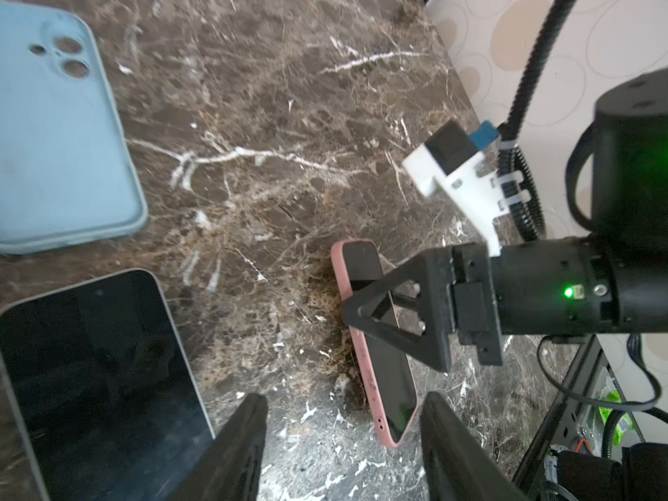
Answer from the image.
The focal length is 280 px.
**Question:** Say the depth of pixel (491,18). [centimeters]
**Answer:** about 53.3 cm

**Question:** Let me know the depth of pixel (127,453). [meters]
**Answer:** about 0.153 m

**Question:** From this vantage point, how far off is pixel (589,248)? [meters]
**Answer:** about 0.156 m

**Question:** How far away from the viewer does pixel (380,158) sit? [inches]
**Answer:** about 13.5 in

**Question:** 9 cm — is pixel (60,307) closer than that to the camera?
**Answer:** no

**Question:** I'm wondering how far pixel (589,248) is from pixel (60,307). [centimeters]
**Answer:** about 29.5 cm

